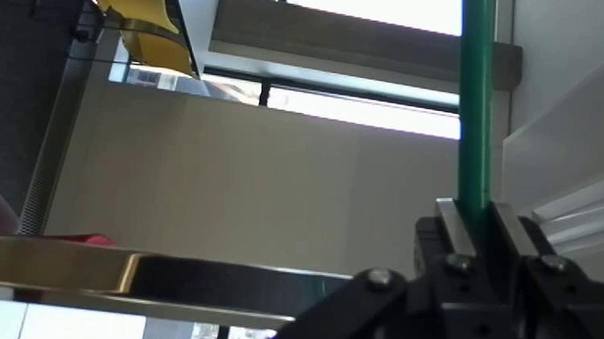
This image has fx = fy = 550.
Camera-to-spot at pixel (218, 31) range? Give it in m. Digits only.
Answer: 3.81
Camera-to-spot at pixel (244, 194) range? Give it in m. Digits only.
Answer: 3.56
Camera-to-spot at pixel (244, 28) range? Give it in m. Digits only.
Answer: 3.80
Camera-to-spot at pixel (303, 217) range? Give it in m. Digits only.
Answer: 3.53
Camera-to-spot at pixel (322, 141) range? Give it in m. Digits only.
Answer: 3.65
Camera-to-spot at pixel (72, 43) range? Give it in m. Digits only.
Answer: 3.42
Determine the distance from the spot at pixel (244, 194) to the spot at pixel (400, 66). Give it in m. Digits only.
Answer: 1.37
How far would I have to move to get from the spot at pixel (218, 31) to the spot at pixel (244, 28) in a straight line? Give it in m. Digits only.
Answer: 0.18
